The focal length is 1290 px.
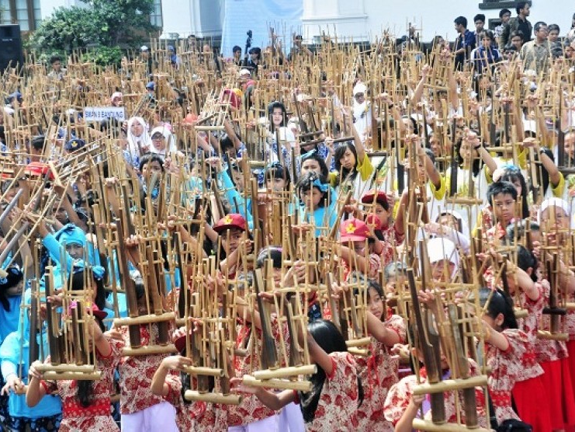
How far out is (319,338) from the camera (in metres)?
4.45

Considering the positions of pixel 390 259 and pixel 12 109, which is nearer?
pixel 390 259

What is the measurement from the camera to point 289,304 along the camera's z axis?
4.23 metres

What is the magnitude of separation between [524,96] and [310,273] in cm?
421

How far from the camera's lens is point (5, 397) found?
5.91 meters

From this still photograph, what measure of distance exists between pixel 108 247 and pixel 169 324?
2.21ft

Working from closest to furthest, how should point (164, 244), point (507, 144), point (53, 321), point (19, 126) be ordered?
point (53, 321) < point (164, 244) < point (507, 144) < point (19, 126)

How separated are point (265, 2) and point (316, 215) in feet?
41.1

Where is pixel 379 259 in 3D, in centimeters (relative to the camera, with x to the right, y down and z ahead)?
(41, 20, 573)

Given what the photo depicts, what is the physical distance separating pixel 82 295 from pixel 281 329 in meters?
0.86

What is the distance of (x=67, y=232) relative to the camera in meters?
6.39

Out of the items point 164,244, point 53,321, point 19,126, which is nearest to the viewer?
point 53,321

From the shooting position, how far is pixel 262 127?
8781mm

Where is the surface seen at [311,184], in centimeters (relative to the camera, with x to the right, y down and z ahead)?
(12, -16, 645)

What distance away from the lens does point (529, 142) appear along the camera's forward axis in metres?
6.75

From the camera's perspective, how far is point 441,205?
7078 millimetres

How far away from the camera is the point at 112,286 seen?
17.8ft

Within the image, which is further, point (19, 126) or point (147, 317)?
point (19, 126)

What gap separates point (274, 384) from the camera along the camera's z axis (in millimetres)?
4086

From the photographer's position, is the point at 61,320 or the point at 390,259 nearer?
the point at 61,320

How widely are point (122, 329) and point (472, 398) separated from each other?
67.9 inches

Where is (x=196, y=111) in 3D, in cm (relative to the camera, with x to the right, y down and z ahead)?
(-79, -90, 1115)

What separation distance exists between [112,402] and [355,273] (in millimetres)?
1093
